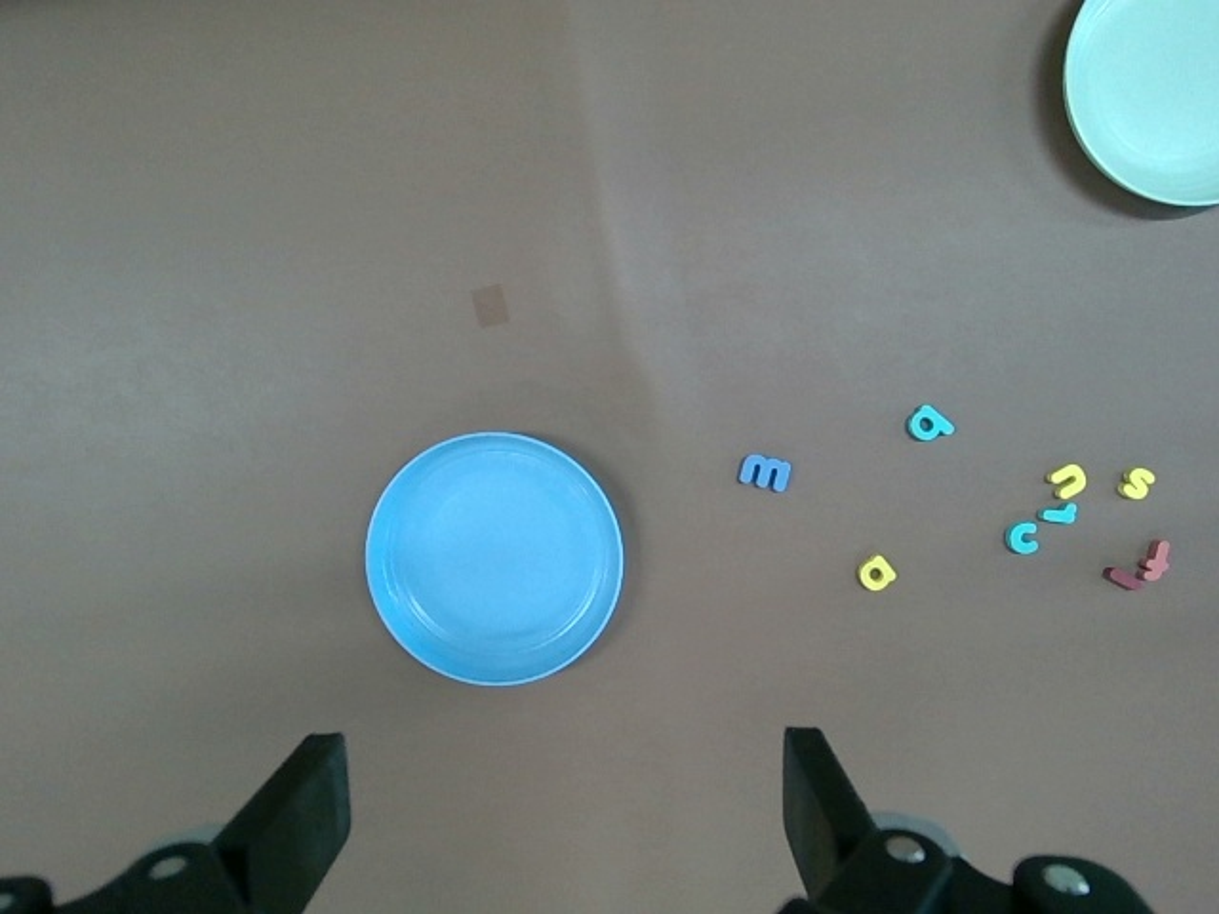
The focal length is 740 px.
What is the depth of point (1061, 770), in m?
0.601
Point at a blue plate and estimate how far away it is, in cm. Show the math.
Position in the image: (494, 558)
Edges: (366, 559), (623, 559)
Span in pixels = 623 - 366 = 257 px
True span: about 19.8 cm
Depth = focal length * true span / span in pixels = 740 * 19.8 / 257 = 57.0 cm
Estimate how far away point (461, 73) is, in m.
0.557
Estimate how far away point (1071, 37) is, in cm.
53.4
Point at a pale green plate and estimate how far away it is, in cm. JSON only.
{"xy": [1151, 96], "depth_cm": 54.9}
